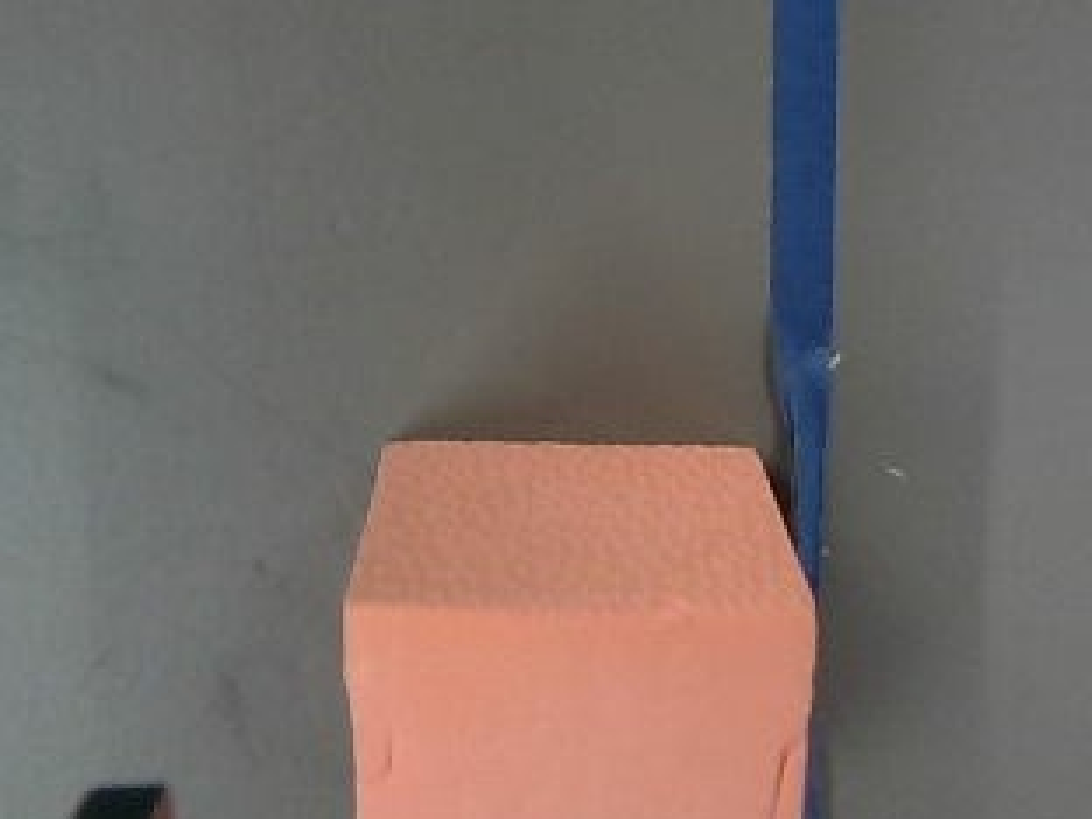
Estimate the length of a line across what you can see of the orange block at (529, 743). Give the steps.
Physical size ≈ 5.6 cm
Endpoints: (355, 739), (803, 750)
Size in the image = √((803 - 355)² + (750 - 739)²) = 448 px
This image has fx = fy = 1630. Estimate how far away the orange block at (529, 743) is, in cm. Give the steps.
Depth = focal length · physical size / size in the image = 1630 · 5.6 / 448 = 20.4 cm
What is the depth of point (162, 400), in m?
0.254
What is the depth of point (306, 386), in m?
0.254
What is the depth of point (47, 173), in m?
0.247
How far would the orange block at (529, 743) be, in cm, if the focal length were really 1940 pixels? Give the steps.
Depth = focal length · physical size / size in the image = 1940 · 5.6 / 448 = 24.2 cm
